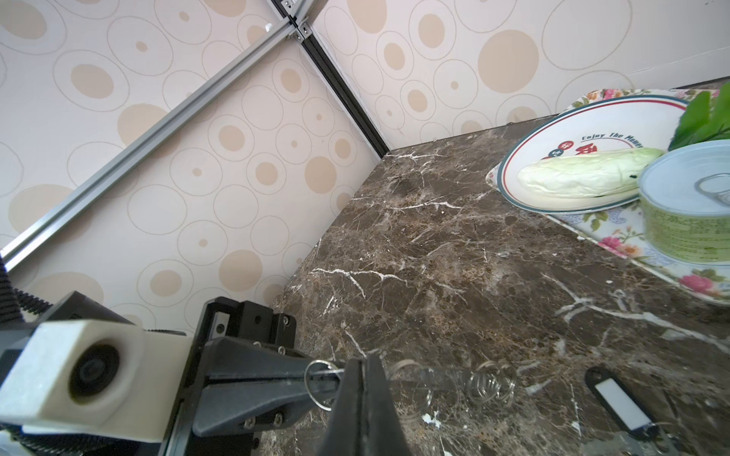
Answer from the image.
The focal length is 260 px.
Looking at this photo directly, which side of the picture is the pale cabbage on, left or right?
A) left
B) right
=> B
What sign is the floral tray at [612, 228]'s horizontal offset from centre if leftward counts as positive, negative or positive?
A) negative
B) positive
=> A
Does the left side of the frame lie nearer to the round plate at [627, 122] than the right side does?
A) yes
B) no
=> B
